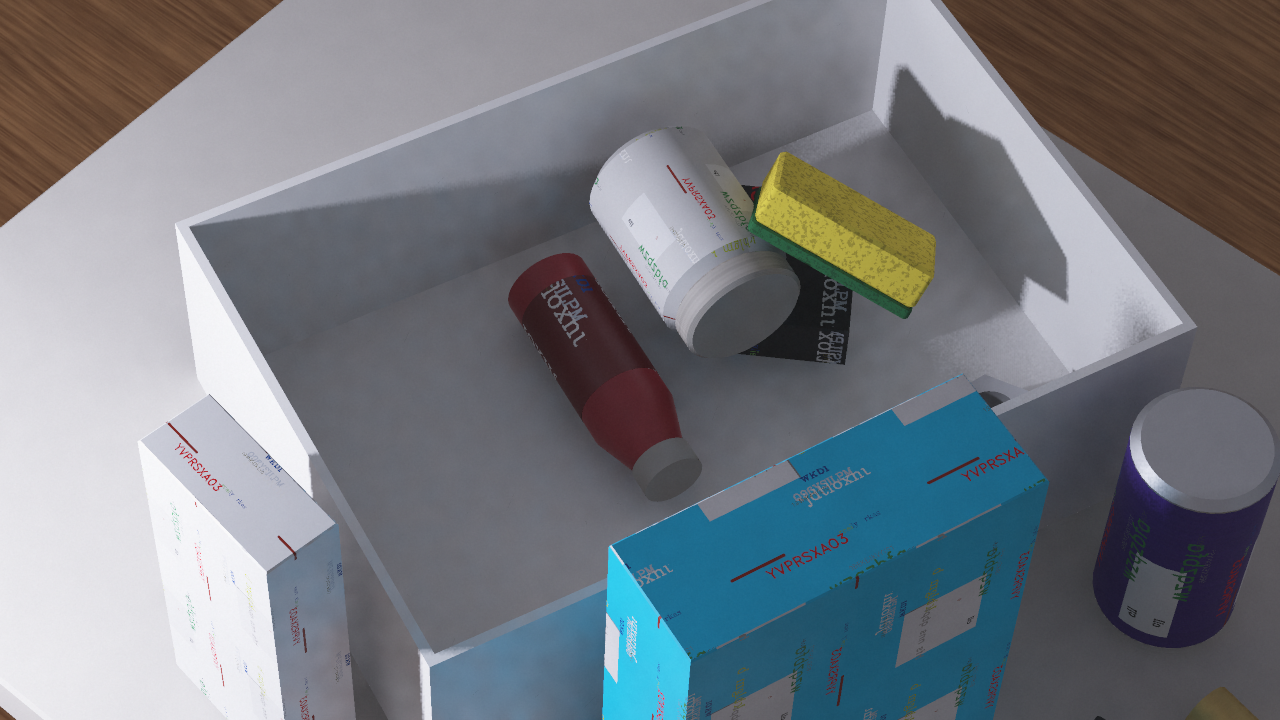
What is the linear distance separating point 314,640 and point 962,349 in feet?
1.280

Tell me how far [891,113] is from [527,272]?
222mm

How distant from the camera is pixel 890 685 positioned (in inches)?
51.45

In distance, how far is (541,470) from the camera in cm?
150.9

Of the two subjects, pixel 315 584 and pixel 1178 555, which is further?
pixel 1178 555

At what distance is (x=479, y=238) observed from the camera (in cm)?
155.8

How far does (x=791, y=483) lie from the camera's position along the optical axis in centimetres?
123.8

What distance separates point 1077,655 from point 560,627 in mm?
264

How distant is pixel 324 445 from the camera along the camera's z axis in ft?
4.965

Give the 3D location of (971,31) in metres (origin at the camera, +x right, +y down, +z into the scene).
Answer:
(0.300, -0.297, 2.889)

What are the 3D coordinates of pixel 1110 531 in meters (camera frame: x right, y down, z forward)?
(0.211, 0.077, 1.433)

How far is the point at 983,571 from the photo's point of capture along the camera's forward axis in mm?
1272

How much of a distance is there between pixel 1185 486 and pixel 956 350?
0.211 metres

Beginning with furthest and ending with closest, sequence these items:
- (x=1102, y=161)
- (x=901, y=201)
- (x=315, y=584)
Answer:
1. (x=1102, y=161)
2. (x=901, y=201)
3. (x=315, y=584)

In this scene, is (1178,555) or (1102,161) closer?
(1178,555)

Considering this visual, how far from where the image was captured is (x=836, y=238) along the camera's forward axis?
1474 millimetres

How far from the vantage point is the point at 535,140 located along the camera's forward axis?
1521 millimetres
